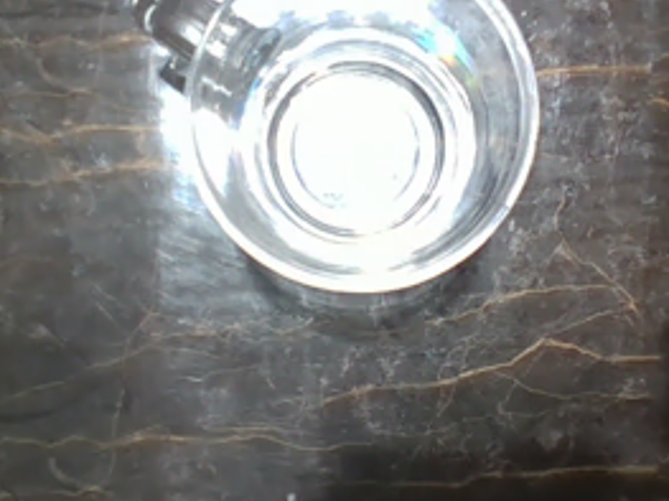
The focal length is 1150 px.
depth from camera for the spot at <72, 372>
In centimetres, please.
42.5 centimetres
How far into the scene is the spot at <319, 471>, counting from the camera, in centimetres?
42.6 centimetres
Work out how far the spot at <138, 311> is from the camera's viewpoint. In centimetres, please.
42.5 centimetres
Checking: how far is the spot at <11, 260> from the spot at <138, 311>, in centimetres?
5.0 centimetres
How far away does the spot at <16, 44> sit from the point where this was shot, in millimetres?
424 millimetres
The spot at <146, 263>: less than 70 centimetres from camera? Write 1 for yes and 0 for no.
1
